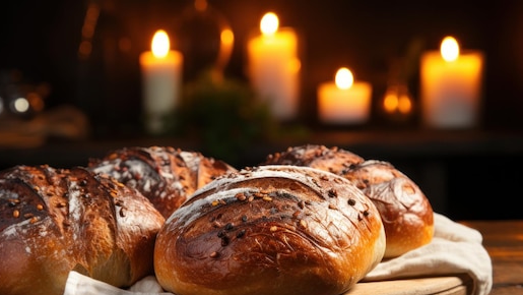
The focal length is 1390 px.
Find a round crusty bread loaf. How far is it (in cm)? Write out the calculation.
Position in the image: (270, 237)
Edge pixels: (154, 251), (380, 225)
Apparent span = sqrt((380 - 154)^2 + (251 - 225)^2) = 227 px
Actual span ≈ 16.0 cm
Depth = focal length * actual span / apparent span = 1390 * 16.0 / 227 = 98.0 cm
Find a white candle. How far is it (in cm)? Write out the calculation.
Position in the image: (275, 67)
Edge pixels: (267, 13), (283, 119)
Apparent span = sqrt((283 - 267)^2 + (119 - 13)^2) = 107 px
Actual span ≈ 15.3 cm
Depth = focal length * actual span / apparent span = 1390 * 15.3 / 107 = 198.8 cm
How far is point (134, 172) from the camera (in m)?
1.180
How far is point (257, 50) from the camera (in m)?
1.987
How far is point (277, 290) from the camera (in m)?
0.961
